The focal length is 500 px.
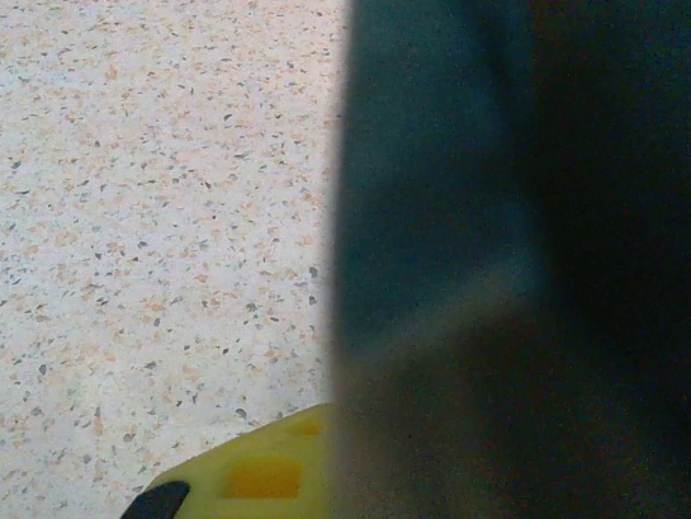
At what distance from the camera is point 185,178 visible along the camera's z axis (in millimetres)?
210

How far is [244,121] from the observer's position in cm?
22.8

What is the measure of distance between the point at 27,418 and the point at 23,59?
18.3 centimetres

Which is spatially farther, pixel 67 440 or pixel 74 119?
pixel 74 119

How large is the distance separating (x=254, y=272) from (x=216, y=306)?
1.9cm

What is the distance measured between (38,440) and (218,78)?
17.4cm

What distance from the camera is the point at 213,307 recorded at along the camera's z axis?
0.18 metres

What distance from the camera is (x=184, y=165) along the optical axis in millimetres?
213

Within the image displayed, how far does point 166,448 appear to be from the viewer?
156mm

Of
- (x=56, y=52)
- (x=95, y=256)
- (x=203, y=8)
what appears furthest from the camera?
(x=203, y=8)

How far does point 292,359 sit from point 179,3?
0.22 metres

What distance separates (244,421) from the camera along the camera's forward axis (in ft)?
0.53

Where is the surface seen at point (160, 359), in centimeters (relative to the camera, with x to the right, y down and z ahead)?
(-6.4, 3.5, 17.1)

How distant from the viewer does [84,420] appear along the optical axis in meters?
0.16

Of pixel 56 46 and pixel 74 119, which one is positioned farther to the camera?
pixel 56 46

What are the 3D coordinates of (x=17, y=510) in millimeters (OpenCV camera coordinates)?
(-97, 74, 146)

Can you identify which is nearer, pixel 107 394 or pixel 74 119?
pixel 107 394

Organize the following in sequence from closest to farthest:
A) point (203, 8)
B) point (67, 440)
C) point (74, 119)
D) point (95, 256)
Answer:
1. point (67, 440)
2. point (95, 256)
3. point (74, 119)
4. point (203, 8)

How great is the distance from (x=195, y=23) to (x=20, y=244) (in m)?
0.15

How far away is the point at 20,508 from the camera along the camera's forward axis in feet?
0.48

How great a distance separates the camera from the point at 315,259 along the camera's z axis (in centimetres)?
19.2

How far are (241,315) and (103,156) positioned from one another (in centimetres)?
10.0

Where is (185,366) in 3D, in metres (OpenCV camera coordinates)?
(-0.055, 0.037, 0.170)
